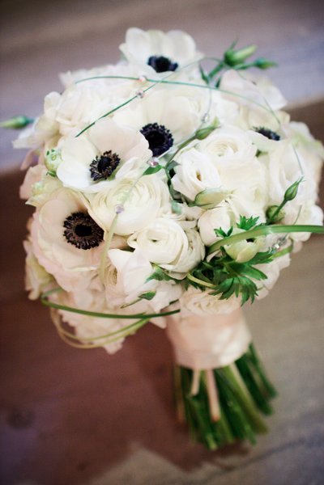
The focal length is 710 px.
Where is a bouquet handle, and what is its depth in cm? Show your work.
Location: (219, 378)
Endpoints: (199, 315), (236, 440)
Apparent span = sqrt((236 - 199)^2 + (440 - 315)^2) = 130 px
True span ≈ 11.4 cm
Distance = focal length * true span / apparent span = 710 * 11.4 / 130 = 62.3 cm
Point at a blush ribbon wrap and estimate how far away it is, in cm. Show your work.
Location: (208, 339)
Endpoints: (171, 341), (250, 337)
Apparent span = sqrt((250 - 171)^2 + (341 - 337)^2) = 79 px
True span ≈ 6.5 cm
Distance = focal length * true span / apparent span = 710 * 6.5 / 79 = 58.4 cm
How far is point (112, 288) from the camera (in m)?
0.43
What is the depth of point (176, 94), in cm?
45.9
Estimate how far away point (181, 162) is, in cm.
42.8
